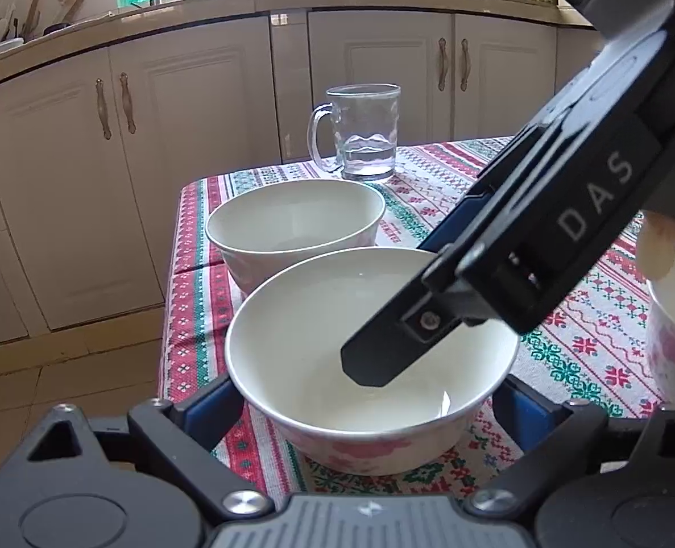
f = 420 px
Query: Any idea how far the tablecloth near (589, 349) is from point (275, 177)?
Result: 387 mm
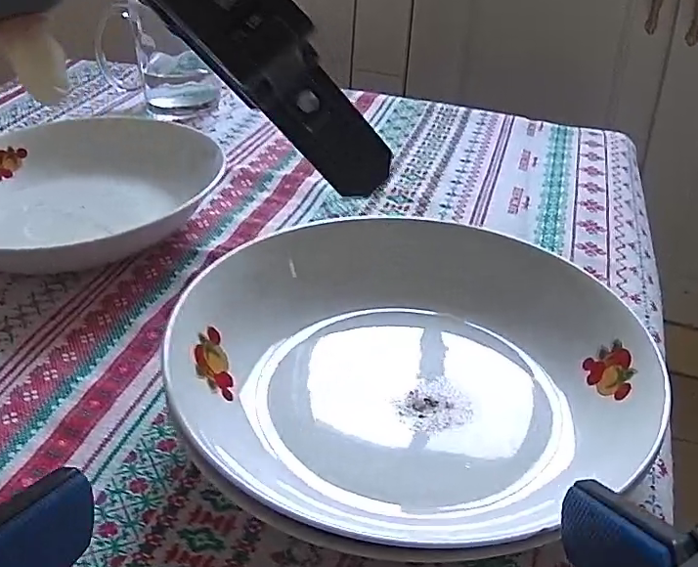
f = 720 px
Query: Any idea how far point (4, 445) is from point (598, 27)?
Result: 950 mm
